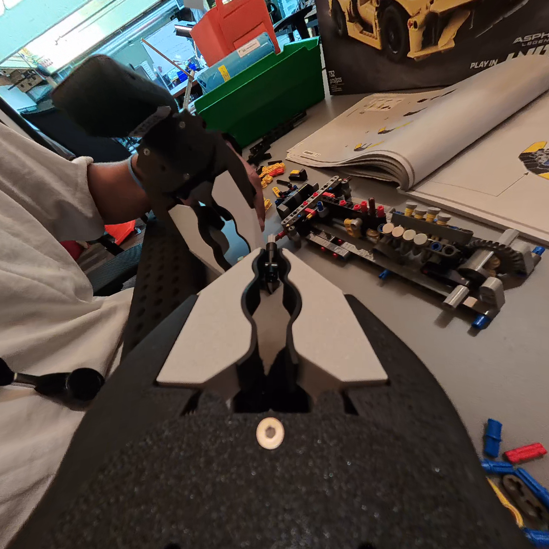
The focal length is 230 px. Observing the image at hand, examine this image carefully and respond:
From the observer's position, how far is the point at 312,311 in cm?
8.7

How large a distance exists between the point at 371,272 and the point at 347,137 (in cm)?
26.9

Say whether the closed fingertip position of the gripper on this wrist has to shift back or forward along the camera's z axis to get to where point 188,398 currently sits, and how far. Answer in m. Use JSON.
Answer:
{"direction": "back", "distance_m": 0.092}

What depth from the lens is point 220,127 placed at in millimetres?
494

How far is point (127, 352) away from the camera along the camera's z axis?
0.750ft

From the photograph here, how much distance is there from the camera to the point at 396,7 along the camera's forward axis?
327mm

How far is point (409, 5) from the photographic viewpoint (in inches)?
12.40

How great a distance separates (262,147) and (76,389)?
1.586ft

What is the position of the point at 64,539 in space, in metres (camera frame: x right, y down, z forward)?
(-0.034, 0.043, 0.037)

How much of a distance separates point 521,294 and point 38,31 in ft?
23.722

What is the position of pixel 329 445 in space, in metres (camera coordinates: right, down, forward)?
(0.011, 0.035, 0.048)

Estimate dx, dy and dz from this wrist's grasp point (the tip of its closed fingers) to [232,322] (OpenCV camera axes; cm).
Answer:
(-1.4, 3.2, -7.0)

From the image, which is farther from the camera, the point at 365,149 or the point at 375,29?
the point at 375,29

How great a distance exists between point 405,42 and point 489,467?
50.6 cm

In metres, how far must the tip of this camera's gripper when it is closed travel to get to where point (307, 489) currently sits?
0.123

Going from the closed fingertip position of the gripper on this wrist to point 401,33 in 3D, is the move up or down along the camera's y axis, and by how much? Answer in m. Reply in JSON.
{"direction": "up", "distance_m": 0.342}

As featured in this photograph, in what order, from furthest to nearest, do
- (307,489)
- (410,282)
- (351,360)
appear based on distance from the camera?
(410,282) → (351,360) → (307,489)

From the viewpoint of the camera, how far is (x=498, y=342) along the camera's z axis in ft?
0.443

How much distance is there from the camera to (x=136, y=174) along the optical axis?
33.1 centimetres

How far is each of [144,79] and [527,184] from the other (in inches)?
11.96

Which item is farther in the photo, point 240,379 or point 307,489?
point 240,379

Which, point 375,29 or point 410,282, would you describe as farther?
point 375,29

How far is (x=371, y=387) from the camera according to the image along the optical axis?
0.205 feet

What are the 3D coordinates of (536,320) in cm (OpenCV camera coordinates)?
(15.3, 2.7, 13.4)

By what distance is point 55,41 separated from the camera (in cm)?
431.6

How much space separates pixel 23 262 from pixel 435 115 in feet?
1.503

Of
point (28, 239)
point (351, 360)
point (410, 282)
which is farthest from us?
point (28, 239)
